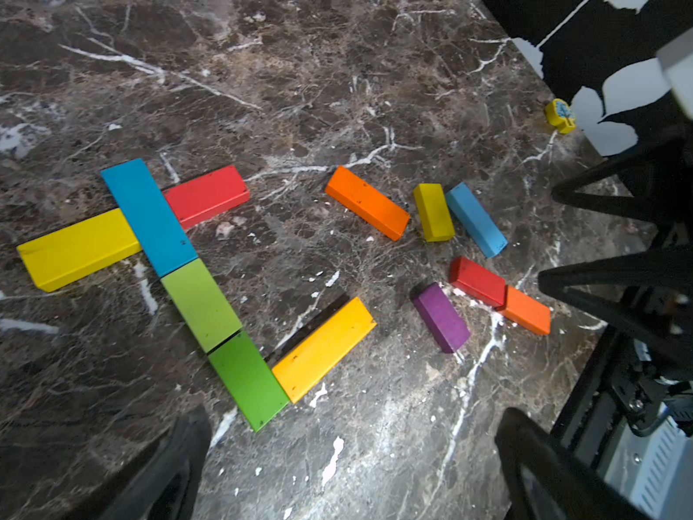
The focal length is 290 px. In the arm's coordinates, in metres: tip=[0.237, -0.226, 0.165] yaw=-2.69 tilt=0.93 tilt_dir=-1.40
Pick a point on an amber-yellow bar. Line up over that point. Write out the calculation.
Amber-yellow bar: pixel (323, 348)
Spot straight below the gripper: (283, 405)
Offset right in the picture ≈ 0.028 m
Offset up in the picture ≈ 0.037 m
Picture right, in the arm's axes = (cos(yaw), sin(yaw)) = (cos(-2.69), sin(-2.69)) = (-0.900, -0.436)
Picture up, in the arm's axes = (-sin(yaw), cos(yaw)) = (0.436, -0.900)
Move = offset right × picture right + offset up × picture up = 0.028 × (-0.900, -0.436) + 0.037 × (0.436, -0.900) = (-0.009, -0.046) m
New position = tip + move = (0.237, -0.226) + (-0.009, -0.046) = (0.228, -0.272) m
Length of the move = √((-0.009)² + (-0.046)²) = 0.047 m
Lined up before the move (within 0.02 m)? 0.047 ≥ 0.02, so no
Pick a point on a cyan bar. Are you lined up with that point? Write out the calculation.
Cyan bar: pixel (148, 218)
Spot straight below the gripper: (283, 405)
Offset right in the picture ≈ -0.110 m
Offset up in the picture ≈ 0.121 m
Picture right, in the arm's axes = (cos(yaw), sin(yaw)) = (cos(-2.69), sin(-2.69)) = (-0.900, -0.436)
Picture up, in the arm's axes = (-sin(yaw), cos(yaw)) = (0.436, -0.900)
Move = offset right × picture right + offset up × picture up = -0.110 × (-0.900, -0.436) + 0.121 × (0.436, -0.900) = (0.152, -0.061) m
New position = tip + move = (0.237, -0.226) + (0.152, -0.061) = (0.389, -0.287) m
Length of the move = √(0.152² + (-0.061)²) = 0.164 m
Lined up (within 0.02 m)? 0.164 ≥ 0.02, so no
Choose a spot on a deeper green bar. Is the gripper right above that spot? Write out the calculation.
Deeper green bar: pixel (248, 380)
Spot straight below the gripper: (283, 405)
Offset right in the picture ≈ -0.026 m
Offset up in the picture ≈ 0.016 m
Picture right, in the arm's axes = (cos(yaw), sin(yaw)) = (cos(-2.69), sin(-2.69)) = (-0.900, -0.436)
Picture up, in the arm's axes = (-sin(yaw), cos(yaw)) = (0.436, -0.900)
Move = offset right × picture right + offset up × picture up = -0.026 × (-0.900, -0.436) + 0.016 × (0.436, -0.900) = (0.030, -0.003) m
New position = tip + move = (0.237, -0.226) + (0.030, -0.003) = (0.267, -0.229) m
Length of the move = √(0.030² + (-0.003)²) = 0.030 m
Lined up (within 0.02 m)? 0.030 ≥ 0.02, so no
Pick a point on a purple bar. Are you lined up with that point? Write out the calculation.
Purple bar: pixel (440, 316)
Spot straight below the gripper: (283, 405)
Offset right in the picture ≈ 0.144 m
Offset up in the picture ≈ 0.069 m
Picture right, in the arm's axes = (cos(yaw), sin(yaw)) = (cos(-2.69), sin(-2.69)) = (-0.900, -0.436)
Picture up, in the arm's axes = (-sin(yaw), cos(yaw)) = (0.436, -0.900)
Move = offset right × picture right + offset up × picture up = 0.144 × (-0.900, -0.436) + 0.069 × (0.436, -0.900) = (-0.100, -0.125) m
New position = tip + move = (0.237, -0.226) + (-0.100, -0.125) = (0.137, -0.351) m
Length of the move = √((-0.100)² + (-0.125)²) = 0.160 m
Lined up (within 0.02 m)? 0.160 ≥ 0.02, so no
